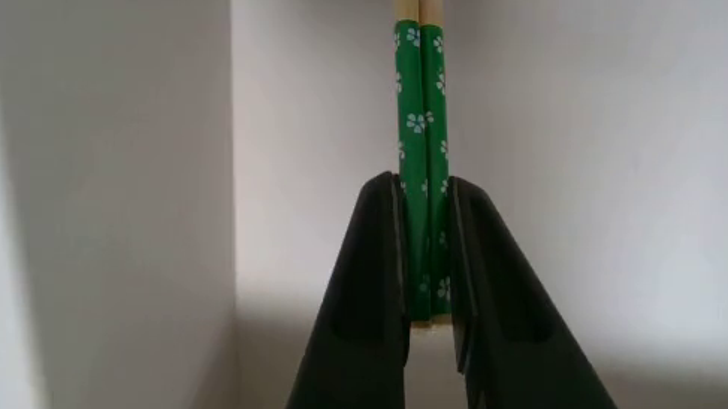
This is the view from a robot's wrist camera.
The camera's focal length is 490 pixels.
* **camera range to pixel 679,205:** 228 millimeters
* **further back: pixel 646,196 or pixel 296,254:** pixel 296,254
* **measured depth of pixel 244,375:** 310 millimeters
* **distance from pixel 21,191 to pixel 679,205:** 261 millimeters
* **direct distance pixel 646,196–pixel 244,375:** 253 millimeters
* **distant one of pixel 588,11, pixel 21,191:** pixel 588,11
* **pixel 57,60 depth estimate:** 140 millimeters
